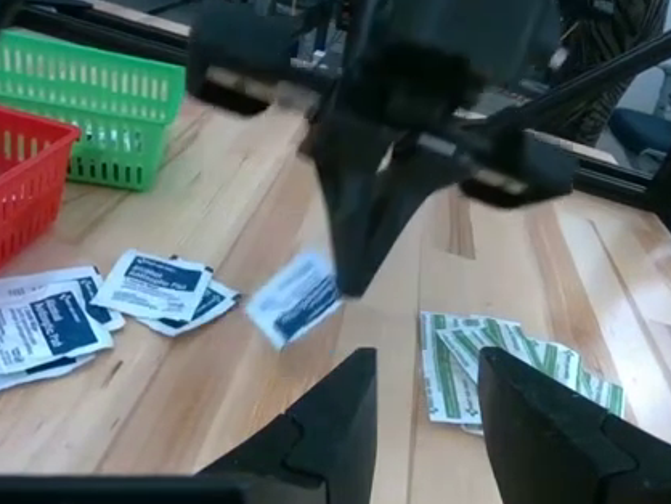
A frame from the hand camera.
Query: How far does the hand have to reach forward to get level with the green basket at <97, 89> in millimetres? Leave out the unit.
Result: 316
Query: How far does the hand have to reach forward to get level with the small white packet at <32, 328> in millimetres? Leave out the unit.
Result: 116
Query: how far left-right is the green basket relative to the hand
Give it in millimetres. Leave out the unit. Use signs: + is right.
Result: -226
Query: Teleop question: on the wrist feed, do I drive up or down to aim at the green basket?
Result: up
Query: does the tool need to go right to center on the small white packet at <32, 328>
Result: No
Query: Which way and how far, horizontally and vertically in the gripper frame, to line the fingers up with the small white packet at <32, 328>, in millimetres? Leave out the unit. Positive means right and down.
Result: -170, 43
